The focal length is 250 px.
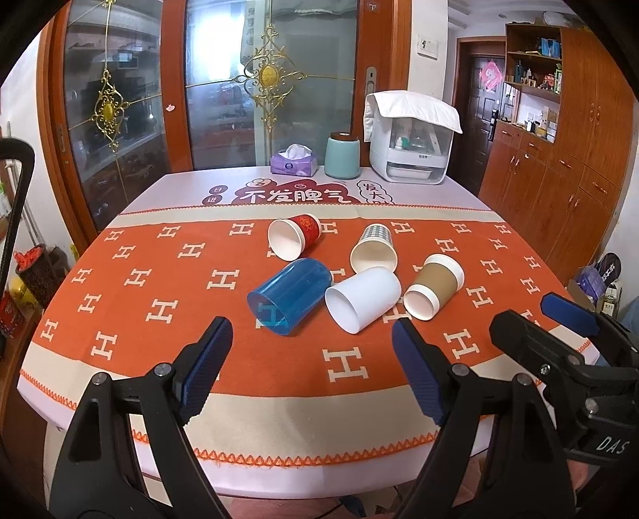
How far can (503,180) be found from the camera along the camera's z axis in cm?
177.2

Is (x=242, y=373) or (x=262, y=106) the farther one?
(x=262, y=106)

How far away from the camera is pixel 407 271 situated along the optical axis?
1.368 feet

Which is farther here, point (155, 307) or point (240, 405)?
point (155, 307)

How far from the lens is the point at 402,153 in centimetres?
69.1

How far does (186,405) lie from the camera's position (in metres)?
0.063

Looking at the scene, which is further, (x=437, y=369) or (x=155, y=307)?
(x=155, y=307)

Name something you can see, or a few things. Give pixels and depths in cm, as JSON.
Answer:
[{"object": "blue translucent cup", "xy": [290, 296], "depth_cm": 29.1}, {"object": "purple tissue pack", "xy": [294, 162], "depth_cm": 74.7}, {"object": "red paper cup", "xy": [294, 236], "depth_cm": 40.8}, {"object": "cloth", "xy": [416, 109], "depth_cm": 60.7}, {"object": "checked paper cup", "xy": [374, 250], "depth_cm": 37.5}, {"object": "brown-sleeved paper cup", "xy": [433, 286], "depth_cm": 31.0}]

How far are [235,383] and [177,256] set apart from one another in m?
0.286

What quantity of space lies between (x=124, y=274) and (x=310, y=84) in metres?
0.808

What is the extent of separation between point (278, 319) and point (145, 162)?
7.030 feet

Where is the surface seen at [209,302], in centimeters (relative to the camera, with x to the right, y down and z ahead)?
(-15.9, 7.9, 34.4)

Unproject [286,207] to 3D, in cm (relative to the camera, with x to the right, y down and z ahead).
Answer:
(-6.5, -10.5, 59.1)

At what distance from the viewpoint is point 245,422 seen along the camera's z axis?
20.9 cm

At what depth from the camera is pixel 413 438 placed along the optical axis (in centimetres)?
19.3

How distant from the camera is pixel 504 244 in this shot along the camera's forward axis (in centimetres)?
50.0

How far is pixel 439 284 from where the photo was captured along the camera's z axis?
31.1 cm

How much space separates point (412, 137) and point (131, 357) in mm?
881
